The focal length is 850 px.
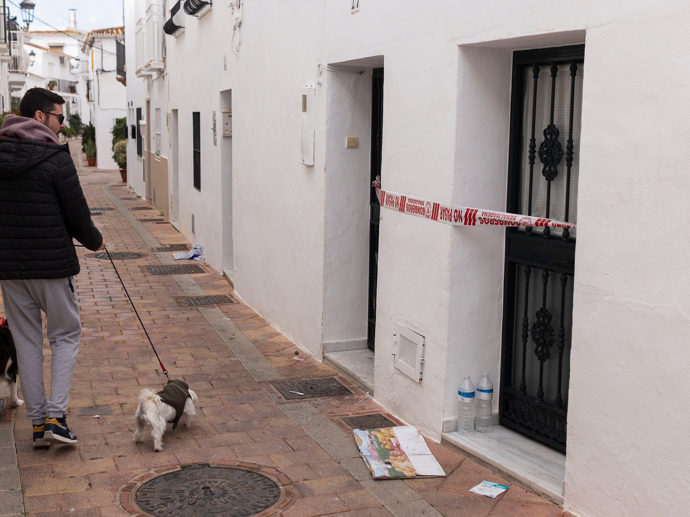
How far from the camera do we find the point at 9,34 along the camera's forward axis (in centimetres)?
2131

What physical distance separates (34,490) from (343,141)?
379 centimetres

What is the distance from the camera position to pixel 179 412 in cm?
528

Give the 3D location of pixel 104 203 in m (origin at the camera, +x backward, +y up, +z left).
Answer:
(-21.82, 1.42, 6.24)

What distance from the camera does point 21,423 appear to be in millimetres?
5589

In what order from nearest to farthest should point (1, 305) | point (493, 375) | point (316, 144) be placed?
point (493, 375), point (316, 144), point (1, 305)

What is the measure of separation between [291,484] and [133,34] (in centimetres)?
2058

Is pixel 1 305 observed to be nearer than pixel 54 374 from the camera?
No

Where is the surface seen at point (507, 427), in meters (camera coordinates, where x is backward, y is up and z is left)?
(-5.31, -1.05, -1.02)

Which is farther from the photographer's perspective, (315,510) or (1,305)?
(1,305)

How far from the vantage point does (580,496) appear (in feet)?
13.9

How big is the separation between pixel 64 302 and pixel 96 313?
4196 mm

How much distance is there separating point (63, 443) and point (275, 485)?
1.39m

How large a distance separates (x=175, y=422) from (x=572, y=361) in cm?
250

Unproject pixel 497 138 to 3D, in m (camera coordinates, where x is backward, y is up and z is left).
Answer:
(-5.12, 0.72, -0.91)

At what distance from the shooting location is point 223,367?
7118mm

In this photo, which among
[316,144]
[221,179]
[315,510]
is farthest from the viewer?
[221,179]

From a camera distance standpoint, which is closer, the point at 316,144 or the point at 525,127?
the point at 525,127

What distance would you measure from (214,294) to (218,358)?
3030 mm

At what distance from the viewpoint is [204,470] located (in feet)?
16.0

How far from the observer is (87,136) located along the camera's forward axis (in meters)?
39.1

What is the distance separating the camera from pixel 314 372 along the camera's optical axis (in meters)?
7.08

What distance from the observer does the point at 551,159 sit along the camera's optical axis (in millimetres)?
4800
